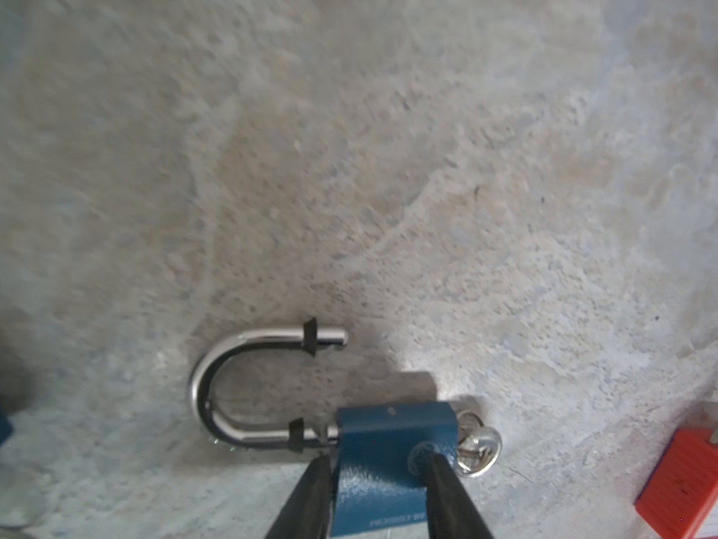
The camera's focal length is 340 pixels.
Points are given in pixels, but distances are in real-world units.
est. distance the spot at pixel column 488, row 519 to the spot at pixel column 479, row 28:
6.1 inches
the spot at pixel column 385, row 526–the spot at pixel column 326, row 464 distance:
1.1 inches
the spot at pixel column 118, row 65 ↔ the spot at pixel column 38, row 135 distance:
0.7 inches
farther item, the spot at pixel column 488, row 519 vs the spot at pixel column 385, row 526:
The spot at pixel column 488, row 519
